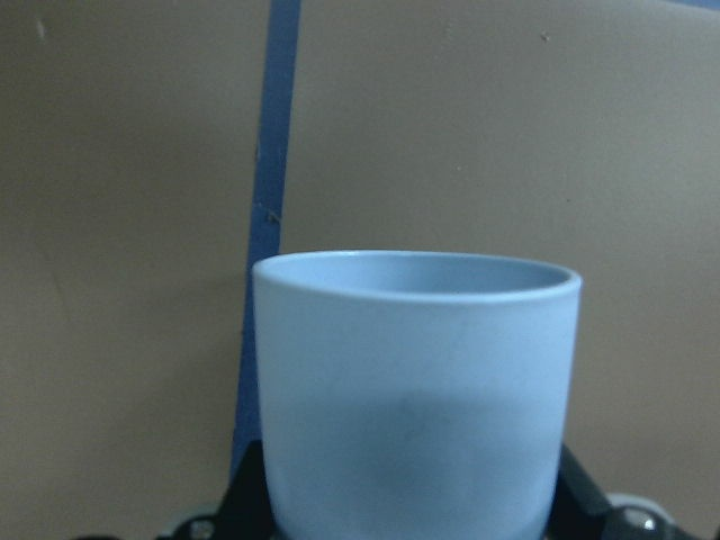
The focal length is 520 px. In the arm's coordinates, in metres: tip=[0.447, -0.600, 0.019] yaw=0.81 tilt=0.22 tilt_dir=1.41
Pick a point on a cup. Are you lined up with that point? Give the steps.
Cup: at (413, 368)
Where the gripper would land: (401, 459)
Offset right in the image ≈ -0.008 m (measured parallel to the ground, though from here the point appears right of the landing spot)
Offset up in the image ≈ 0.036 m
Image right, in the arm's axes = (cos(yaw), sin(yaw)) = (cos(0.81), sin(0.81)) = (0.689, 0.724)
Image up, in the arm's axes = (-sin(yaw), cos(yaw)) = (-0.724, 0.689)
Move = offset right · image right + offset up · image up = -0.008 · (0.689, 0.724) + 0.036 · (-0.724, 0.689) = (-0.032, 0.019) m
New position = tip + move = (0.447, -0.600) + (-0.032, 0.019) = (0.415, -0.581) m
Length of the move = √((-0.032)² + 0.019²) = 0.037 m
Lined up (within 0.02 m)? 0.037 ≥ 0.02, so no
